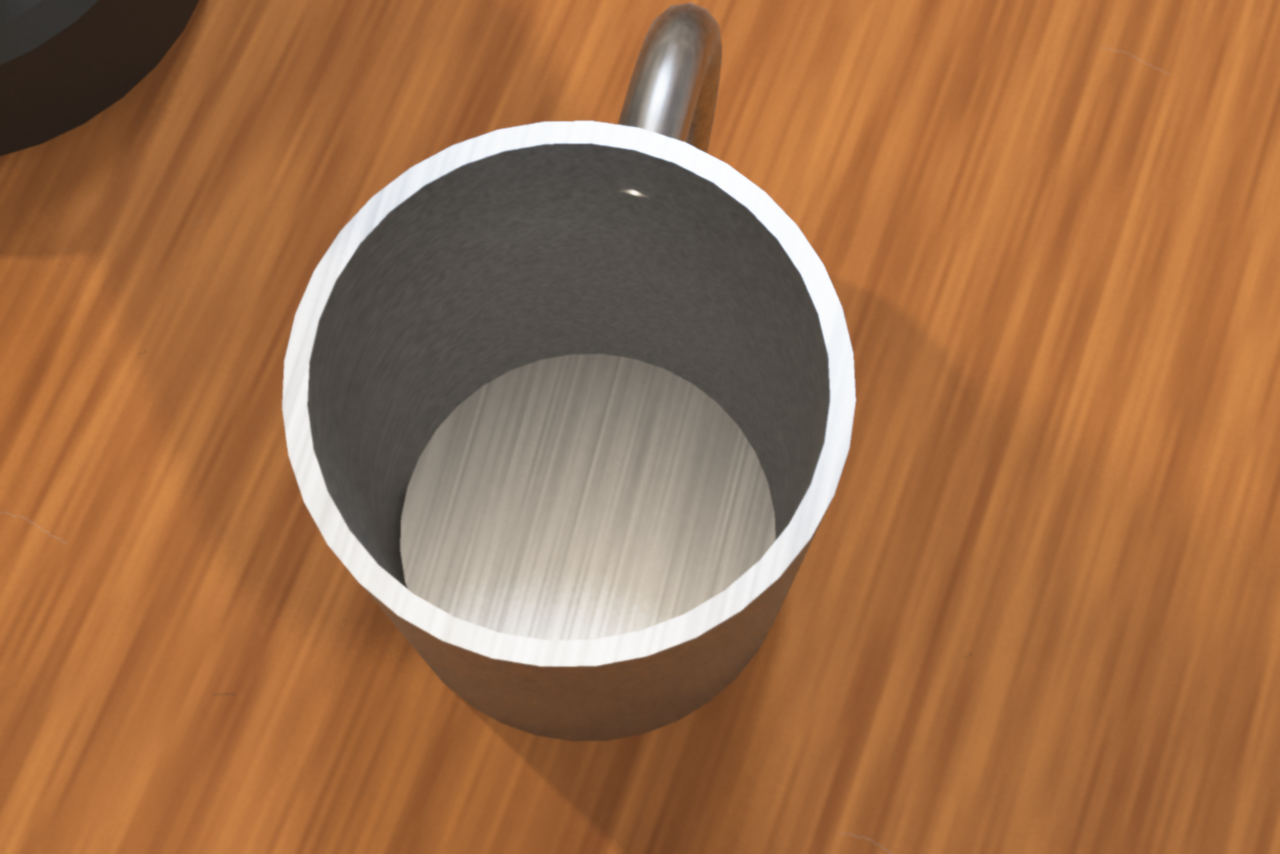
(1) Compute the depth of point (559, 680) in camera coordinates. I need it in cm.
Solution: 20
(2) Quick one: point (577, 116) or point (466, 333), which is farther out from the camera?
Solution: point (577, 116)
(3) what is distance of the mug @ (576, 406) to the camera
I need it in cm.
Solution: 29
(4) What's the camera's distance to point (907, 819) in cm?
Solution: 27
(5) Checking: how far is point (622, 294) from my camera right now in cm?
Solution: 26
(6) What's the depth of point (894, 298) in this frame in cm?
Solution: 30
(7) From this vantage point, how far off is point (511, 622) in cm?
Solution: 28
